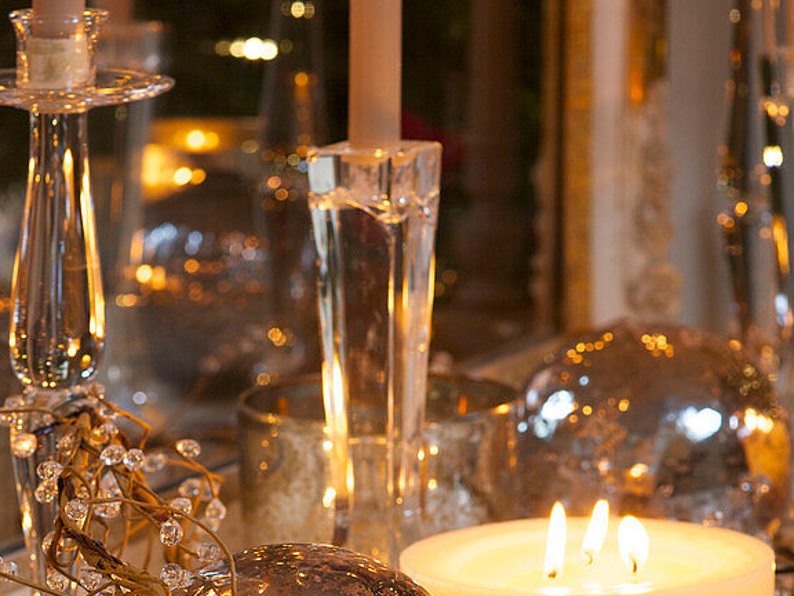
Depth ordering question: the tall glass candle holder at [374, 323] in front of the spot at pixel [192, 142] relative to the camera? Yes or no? Yes
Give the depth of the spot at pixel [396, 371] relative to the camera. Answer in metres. Somewhere near 1.21 metres.
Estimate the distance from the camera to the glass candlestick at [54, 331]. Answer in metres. Depth: 1.16 metres.
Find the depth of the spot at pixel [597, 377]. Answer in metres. Roughly 1.39 metres.
